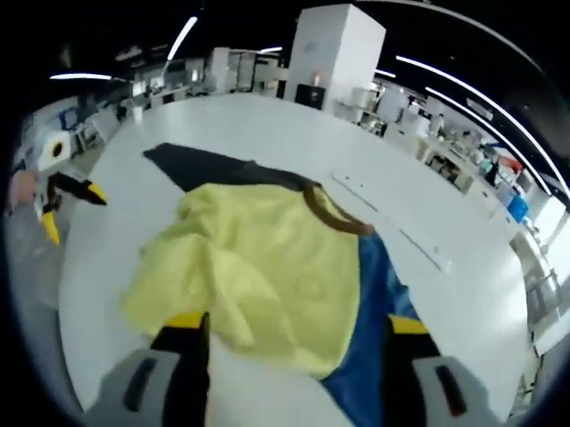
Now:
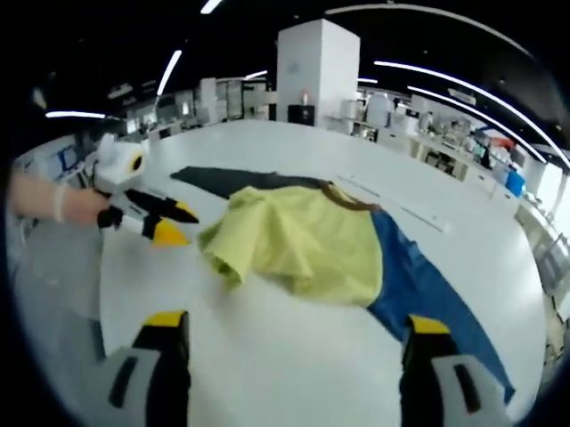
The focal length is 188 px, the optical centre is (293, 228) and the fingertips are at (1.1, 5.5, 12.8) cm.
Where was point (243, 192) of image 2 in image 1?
[199, 192]
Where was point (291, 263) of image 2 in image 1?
[226, 319]
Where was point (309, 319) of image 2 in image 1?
[246, 383]
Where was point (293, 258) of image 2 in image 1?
[228, 315]
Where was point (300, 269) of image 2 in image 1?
[237, 331]
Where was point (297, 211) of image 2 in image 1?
[264, 224]
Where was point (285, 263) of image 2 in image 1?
[220, 316]
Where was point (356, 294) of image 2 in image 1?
[309, 366]
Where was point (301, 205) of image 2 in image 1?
[273, 213]
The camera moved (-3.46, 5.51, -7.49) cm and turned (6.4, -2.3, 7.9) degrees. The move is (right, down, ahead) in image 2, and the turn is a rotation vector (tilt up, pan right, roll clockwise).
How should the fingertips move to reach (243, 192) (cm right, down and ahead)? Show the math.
Same point in image 1: (199, 192)
Lens distortion: too large to triangulate
Estimated depth ≈ 30.8 cm
Right of the camera ≈ -8.5 cm
Down from the camera ≈ -6.1 cm
From the fingertips = (right, down, depth) - fingertips = (-8.5, -6.1, 30.8) - (1.1, 5.5, 12.8) = (-9.6, -11.6, 18.0) cm
If I closed now, would that point be between the fingertips? no
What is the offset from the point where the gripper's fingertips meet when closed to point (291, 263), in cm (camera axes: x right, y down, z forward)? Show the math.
Same point in image 1: (226, 319)
Lens distortion: too large to triangulate
Estimated depth ≈ 19.5 cm
Right of the camera = (x - centre x) × depth / focal length = (291 - 293) × 19.5 / 188 = -0.2 cm
Down from the camera = (y - centre y) × depth / focal length = (263 - 228) × 19.5 / 188 = 3.6 cm
From the fingertips = (right, down, depth) - fingertips = (-0.2, 3.6, 19.5) - (1.1, 5.5, 12.8) = (-1.3, -1.9, 6.7) cm
If I closed now, would that point be between the fingertips? no
